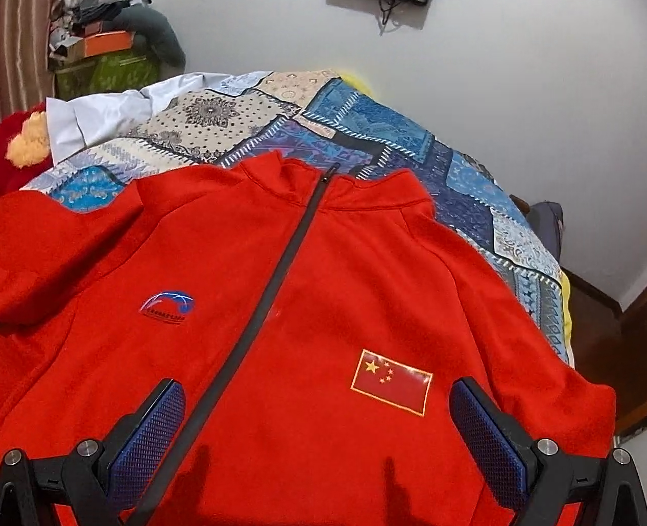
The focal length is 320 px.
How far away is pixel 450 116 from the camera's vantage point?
1204 millimetres

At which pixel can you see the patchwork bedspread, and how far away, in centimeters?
(364,116), 59.9 centimeters

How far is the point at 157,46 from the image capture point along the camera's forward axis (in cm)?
112.1

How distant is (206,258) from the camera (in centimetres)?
28.4

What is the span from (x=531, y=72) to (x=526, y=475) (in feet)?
4.942

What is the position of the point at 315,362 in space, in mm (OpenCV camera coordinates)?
(-6, 70, 214)

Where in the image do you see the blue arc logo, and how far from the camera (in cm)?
(165, 306), 25.4 cm

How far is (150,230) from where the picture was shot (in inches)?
12.17

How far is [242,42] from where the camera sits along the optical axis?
1.198 meters

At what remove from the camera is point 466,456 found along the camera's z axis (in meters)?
0.169

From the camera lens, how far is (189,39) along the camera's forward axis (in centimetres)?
120.7

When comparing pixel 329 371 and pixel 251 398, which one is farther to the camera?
pixel 329 371

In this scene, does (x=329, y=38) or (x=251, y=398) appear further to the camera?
(x=329, y=38)

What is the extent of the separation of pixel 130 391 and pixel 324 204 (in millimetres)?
239

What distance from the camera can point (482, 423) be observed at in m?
0.078

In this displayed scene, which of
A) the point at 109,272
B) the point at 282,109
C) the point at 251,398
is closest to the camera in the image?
the point at 251,398

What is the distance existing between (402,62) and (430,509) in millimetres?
1432

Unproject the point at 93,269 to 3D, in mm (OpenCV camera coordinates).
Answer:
(-252, 2, 278)

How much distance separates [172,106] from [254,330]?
0.537m
